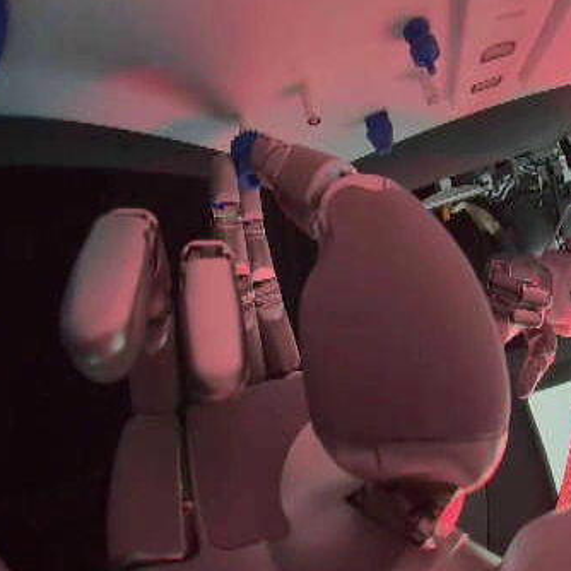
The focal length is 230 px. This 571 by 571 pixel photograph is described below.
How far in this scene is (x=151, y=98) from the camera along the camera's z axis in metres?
0.082

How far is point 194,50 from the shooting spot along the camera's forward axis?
0.066m

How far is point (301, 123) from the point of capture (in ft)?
0.458

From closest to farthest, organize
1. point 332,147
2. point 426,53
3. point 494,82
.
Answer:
point 426,53
point 494,82
point 332,147

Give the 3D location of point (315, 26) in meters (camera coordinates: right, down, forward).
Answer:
(0.011, -0.081, 0.067)

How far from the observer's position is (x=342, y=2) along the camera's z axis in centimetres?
5.6

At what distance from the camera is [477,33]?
5.6cm

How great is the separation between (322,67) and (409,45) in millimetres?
44

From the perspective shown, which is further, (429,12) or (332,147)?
(332,147)

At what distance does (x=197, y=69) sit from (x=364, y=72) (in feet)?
0.285

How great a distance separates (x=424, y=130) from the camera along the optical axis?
0.181 m

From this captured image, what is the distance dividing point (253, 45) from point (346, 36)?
0.134 feet

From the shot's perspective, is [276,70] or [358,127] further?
[358,127]

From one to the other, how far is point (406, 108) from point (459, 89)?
43mm

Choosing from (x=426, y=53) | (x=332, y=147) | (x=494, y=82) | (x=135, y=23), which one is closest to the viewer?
(x=135, y=23)

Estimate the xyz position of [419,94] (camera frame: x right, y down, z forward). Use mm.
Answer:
(94, -105, 121)

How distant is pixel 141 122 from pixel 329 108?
0.112 m

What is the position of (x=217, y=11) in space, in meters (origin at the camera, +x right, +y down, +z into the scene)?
(-0.025, -0.072, 0.053)

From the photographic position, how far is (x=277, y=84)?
0.098 meters

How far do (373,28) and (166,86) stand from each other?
0.094 meters

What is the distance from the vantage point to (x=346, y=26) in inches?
2.67

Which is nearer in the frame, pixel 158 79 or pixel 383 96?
pixel 158 79

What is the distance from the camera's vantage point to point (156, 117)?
0.314ft
